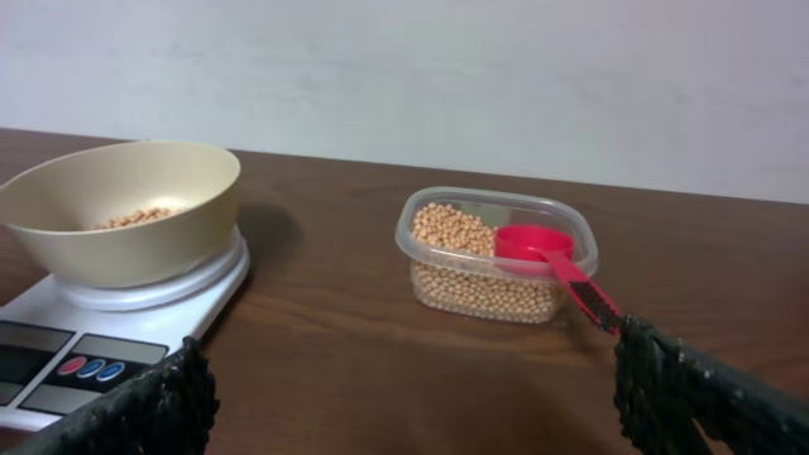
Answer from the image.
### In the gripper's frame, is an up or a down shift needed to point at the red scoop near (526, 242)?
Down.

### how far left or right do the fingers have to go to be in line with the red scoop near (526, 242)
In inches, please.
Right 4.3 inches.

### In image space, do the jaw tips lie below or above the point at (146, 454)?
Above.

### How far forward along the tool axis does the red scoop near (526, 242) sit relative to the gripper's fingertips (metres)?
Around 0.250 metres.

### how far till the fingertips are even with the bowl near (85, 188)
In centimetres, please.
Around 26.8 centimetres.

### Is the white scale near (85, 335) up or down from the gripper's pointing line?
Down.

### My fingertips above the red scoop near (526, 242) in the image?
No.

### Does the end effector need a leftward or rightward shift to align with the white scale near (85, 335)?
Left.

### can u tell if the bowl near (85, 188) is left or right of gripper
Left.

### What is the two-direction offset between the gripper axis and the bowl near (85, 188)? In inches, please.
Left 11.1 inches, down 1.9 inches.

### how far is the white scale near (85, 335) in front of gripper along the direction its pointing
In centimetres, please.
Around 15.4 centimetres.

